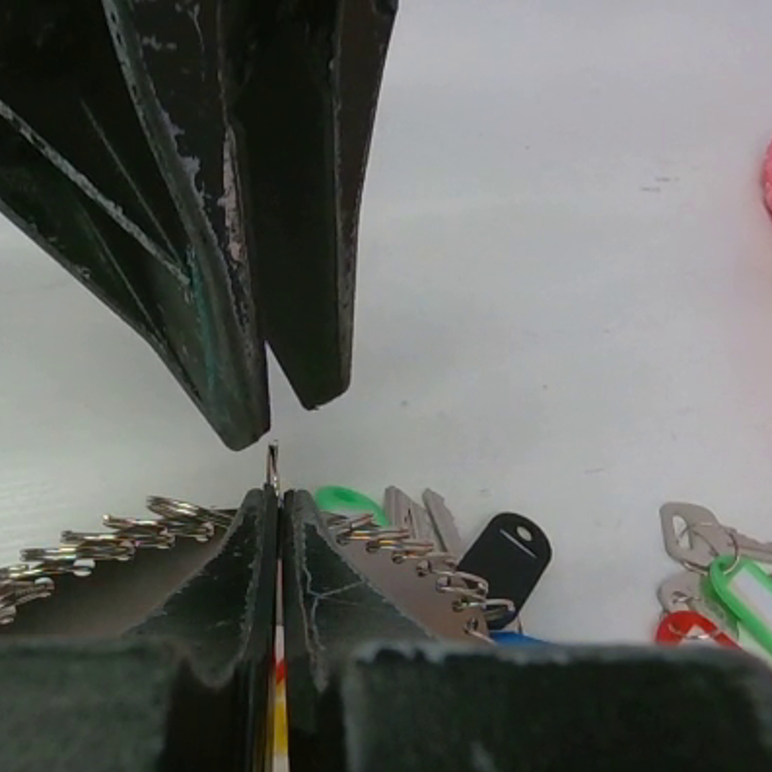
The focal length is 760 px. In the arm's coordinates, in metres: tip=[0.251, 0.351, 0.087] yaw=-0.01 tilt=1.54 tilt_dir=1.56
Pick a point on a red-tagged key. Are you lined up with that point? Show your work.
Red-tagged key: at (683, 625)
Where the gripper would land if lowered straight down: (243, 651)
Error right in the picture: about 0.133 m
Error up in the picture: about 0.012 m
Picture right, in the arm's axes = (cos(yaw), sin(yaw)) = (cos(-0.01), sin(-0.01)) = (1.000, -0.010)
Picture up, in the arm's axes = (-sin(yaw), cos(yaw)) = (0.010, 1.000)
Move = error right * picture right + error up * picture up = 0.133 * (1.000, -0.010) + 0.012 * (0.010, 1.000) = (0.133, 0.011) m
Goal = tip + move = (0.251, 0.351) + (0.133, 0.011) = (0.384, 0.362) m
Distance to move = sqrt(0.133^2 + 0.011^2) = 0.133 m
Lined up (within 0.02 m)? 0.133 >= 0.02, so no
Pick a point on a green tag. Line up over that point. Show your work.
Green tag: at (769, 611)
Where the gripper would land if lowered straight down: (243, 651)
Error right in the picture: about 0.164 m
Error up in the picture: about 0.018 m
Picture right, in the arm's axes = (cos(yaw), sin(yaw)) = (cos(-0.01), sin(-0.01)) = (1.000, -0.010)
Picture up, in the arm's axes = (-sin(yaw), cos(yaw)) = (0.010, 1.000)
Move = error right * picture right + error up * picture up = 0.164 * (1.000, -0.010) + 0.018 * (0.010, 1.000) = (0.164, 0.016) m
Goal = tip + move = (0.251, 0.351) + (0.164, 0.016) = (0.415, 0.367) m
Distance to move = sqrt(0.164^2 + 0.016^2) = 0.165 m
Already lined up (within 0.02 m)? 0.165 >= 0.02, so no
